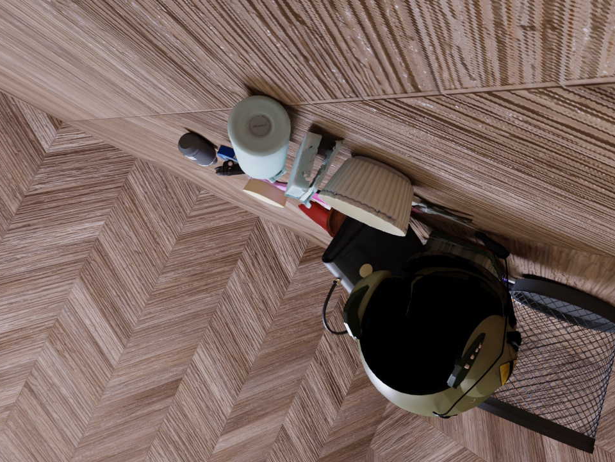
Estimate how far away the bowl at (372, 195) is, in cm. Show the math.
Opposite edges: (320, 191), (406, 232)
Real size across the view ≈ 11.5 cm
Size in the image = √((406 − 320)² + (232 − 191)²) = 95 px
Focal length ≈ 590 px
Depth = focal length × real size ÷ size in the image = 590 × 11.5 ÷ 95 = 71.4 cm
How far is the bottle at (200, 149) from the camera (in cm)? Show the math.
Opposite edges: (179, 137), (217, 161)
Real size across the view ≈ 8.6 cm
Size in the image = √((217 − 179)² + (161 − 137)²) = 45 px
Depth = focal length × real size ÷ size in the image = 590 × 8.6 ÷ 45 = 112.8 cm
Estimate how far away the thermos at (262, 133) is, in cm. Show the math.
Opposite edges: (259, 95), (260, 179)
Real size across the view ≈ 10.1 cm
Size in the image = √((260 − 259)² + (179 − 95)²) = 84 px
Depth = focal length × real size ÷ size in the image = 590 × 10.1 ÷ 84 = 70.9 cm
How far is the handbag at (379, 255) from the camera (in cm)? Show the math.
Opposite edges: (324, 251), (424, 251)
Real size across the view ≈ 15.5 cm
Size in the image = 424 − 324 = 100 px
Depth = focal length × real size ÷ size in the image = 590 × 15.5 ÷ 100 = 91.5 cm
